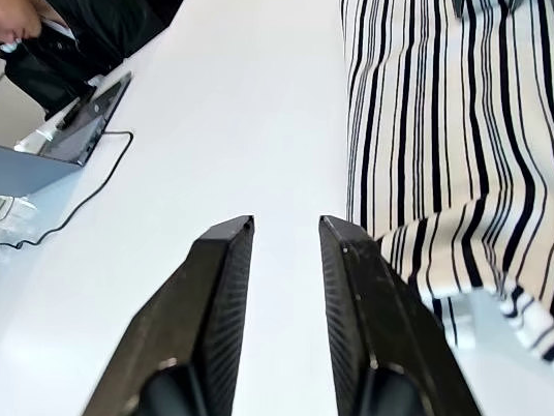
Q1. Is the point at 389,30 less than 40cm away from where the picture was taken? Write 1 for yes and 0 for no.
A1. 1

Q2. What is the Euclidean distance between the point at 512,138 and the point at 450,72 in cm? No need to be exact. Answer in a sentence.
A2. The Euclidean distance from the point at 512,138 to the point at 450,72 measures 6cm.

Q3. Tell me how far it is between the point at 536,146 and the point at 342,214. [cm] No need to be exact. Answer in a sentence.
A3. The real-world distance between the point at 536,146 and the point at 342,214 is approximately 10cm.

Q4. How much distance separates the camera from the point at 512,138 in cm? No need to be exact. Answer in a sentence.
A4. The camera's distance to the point at 512,138 comes out to 15cm.

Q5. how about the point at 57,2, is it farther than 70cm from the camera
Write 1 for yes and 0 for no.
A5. 1

